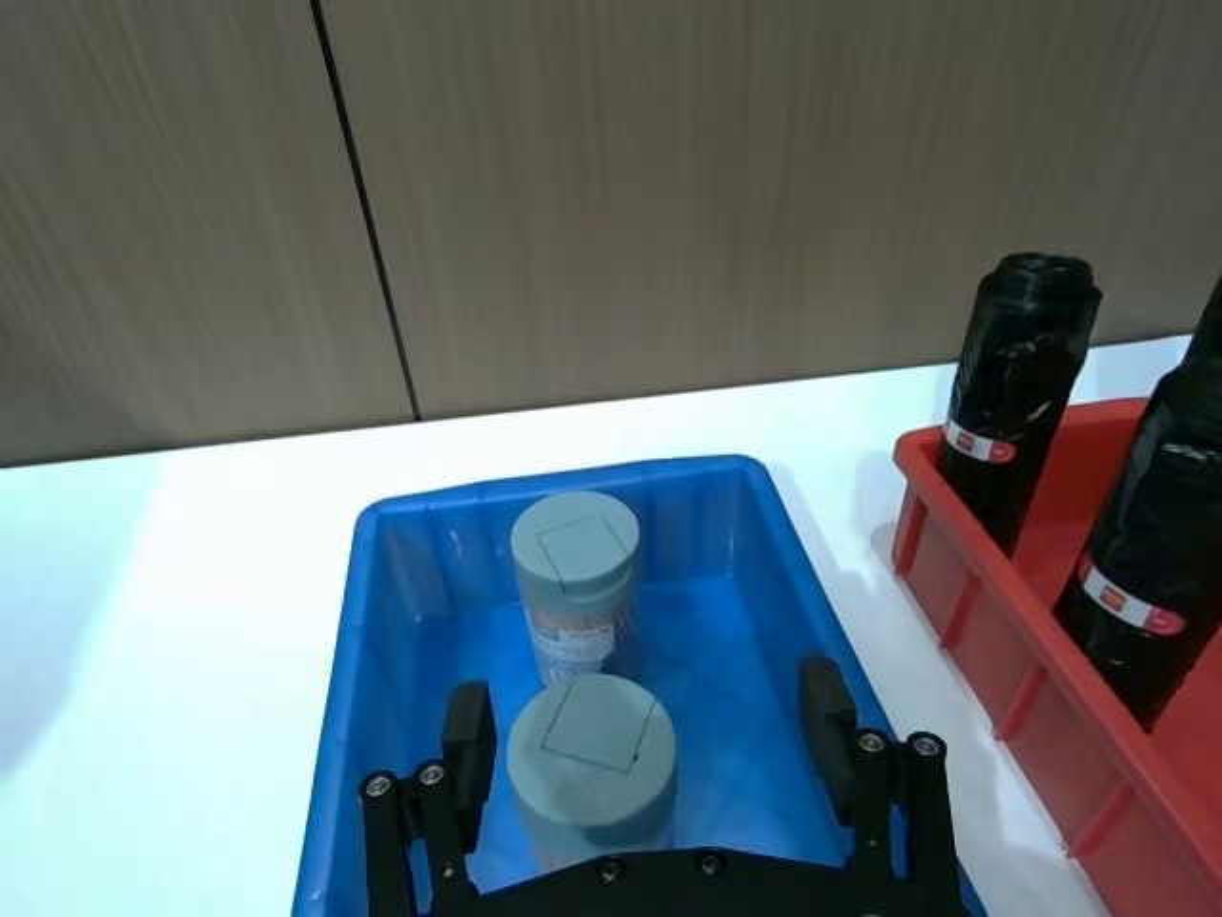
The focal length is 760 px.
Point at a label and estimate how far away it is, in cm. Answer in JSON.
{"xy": [1159, 621], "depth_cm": 23.0}
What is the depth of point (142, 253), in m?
0.411
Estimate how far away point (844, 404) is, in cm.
49.8
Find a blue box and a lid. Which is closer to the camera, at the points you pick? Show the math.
Blue box: pixel (732, 610), depth ~ 35.3 cm
Lid: pixel (575, 543), depth ~ 27.8 cm
Compare the depths: 27.8 < 35.3
Closer to the camera: lid
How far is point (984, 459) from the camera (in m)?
0.304
